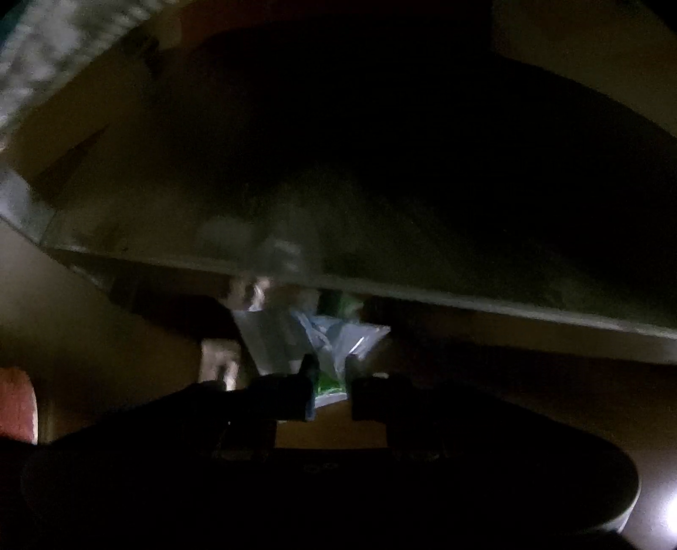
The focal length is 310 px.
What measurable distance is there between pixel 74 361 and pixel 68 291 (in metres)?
0.111

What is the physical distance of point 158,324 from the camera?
0.245 m

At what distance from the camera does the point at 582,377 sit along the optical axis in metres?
0.156

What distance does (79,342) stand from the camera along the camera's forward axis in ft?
0.867

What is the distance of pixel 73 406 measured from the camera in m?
0.231

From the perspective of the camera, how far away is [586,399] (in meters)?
0.147

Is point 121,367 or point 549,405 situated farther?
point 121,367

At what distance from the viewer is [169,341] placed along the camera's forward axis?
0.236 metres

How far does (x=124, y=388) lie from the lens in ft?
0.748

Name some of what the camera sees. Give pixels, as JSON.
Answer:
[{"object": "crumpled clear plastic bag", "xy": [321, 343]}]

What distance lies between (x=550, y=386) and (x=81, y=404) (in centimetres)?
41.1

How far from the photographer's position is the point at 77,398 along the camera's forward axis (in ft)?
0.768

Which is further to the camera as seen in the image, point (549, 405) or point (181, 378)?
point (181, 378)

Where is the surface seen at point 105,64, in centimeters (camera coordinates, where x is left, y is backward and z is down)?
(43.0, -36.6, -42.3)

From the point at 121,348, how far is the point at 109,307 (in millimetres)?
55

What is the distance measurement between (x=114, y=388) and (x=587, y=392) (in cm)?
38.3

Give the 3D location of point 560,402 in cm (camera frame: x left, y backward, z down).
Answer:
(-15.0, -15.4, 7.6)

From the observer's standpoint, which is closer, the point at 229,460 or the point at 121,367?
the point at 229,460
